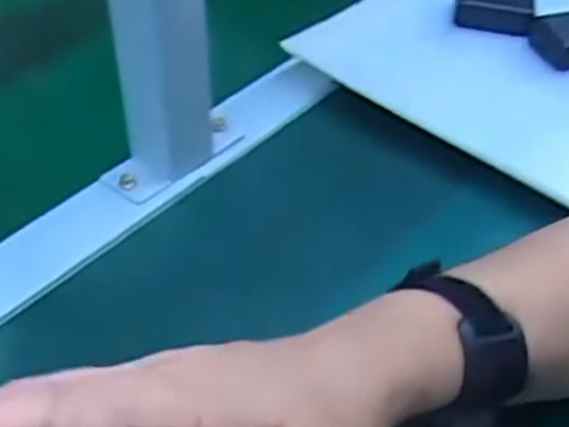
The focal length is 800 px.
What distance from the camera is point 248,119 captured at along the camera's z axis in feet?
1.857

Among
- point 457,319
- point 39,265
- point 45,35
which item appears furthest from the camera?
point 45,35

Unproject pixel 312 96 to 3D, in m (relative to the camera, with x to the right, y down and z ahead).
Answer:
(0.020, -0.084, 0.575)

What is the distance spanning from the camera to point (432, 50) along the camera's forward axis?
61.2 centimetres

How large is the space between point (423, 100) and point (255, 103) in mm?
161

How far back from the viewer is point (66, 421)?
229 millimetres

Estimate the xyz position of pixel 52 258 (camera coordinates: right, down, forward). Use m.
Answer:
(-0.135, 0.026, 0.470)

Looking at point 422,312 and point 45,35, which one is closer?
point 422,312

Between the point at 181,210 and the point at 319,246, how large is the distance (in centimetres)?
10.3

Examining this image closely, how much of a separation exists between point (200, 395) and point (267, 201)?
308 millimetres

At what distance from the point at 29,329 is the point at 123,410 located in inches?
9.22

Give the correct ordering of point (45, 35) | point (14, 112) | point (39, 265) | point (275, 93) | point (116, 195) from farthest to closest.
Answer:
1. point (45, 35)
2. point (14, 112)
3. point (275, 93)
4. point (116, 195)
5. point (39, 265)

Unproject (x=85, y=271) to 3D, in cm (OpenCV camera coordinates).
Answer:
(-11.5, 3.3, 46.5)

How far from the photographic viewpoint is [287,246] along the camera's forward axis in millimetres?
549

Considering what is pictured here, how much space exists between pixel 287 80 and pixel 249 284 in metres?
0.155

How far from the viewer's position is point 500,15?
23.86 inches

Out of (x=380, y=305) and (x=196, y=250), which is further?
(x=196, y=250)

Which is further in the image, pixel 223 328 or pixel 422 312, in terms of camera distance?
pixel 223 328

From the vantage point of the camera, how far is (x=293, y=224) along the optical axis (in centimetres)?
54.4

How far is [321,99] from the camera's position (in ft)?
1.896

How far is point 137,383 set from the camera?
0.775 ft

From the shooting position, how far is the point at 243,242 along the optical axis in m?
0.541

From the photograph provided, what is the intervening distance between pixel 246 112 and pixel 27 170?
283 millimetres
